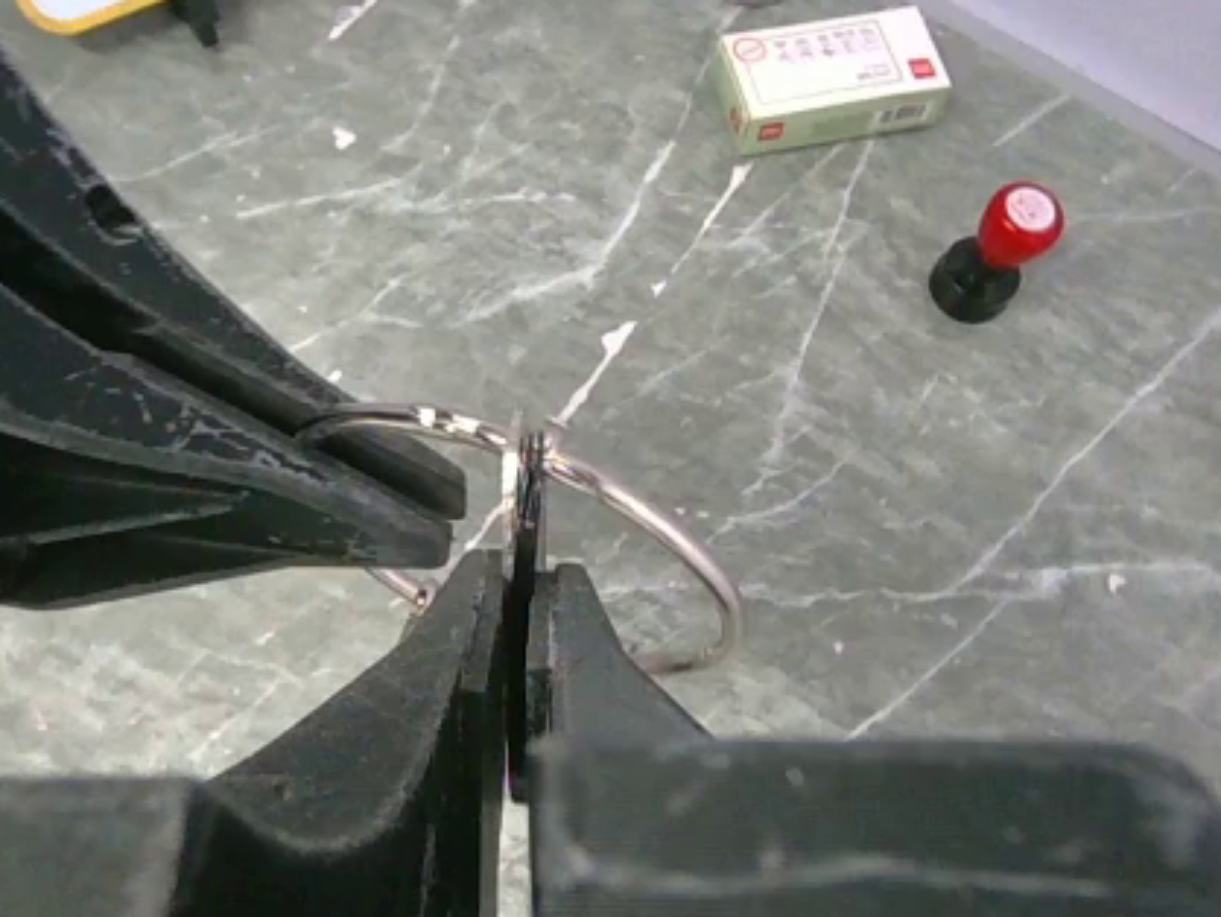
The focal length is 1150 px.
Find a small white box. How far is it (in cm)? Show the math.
Location: (839, 71)
Edge pixels: (723, 97), (945, 62)
Size in pixels = √((945 − 723)² + (97 − 62)²) = 225 px
Physical size ≈ 11.9 cm
Distance from the camera = focal length × physical size / size in pixels = 1150 × 11.9 / 225 = 60.8 cm
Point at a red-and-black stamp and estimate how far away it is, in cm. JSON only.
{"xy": [997, 246], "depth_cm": 53.7}
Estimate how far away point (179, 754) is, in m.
0.47
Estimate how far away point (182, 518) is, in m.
0.19
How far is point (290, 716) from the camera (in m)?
0.48
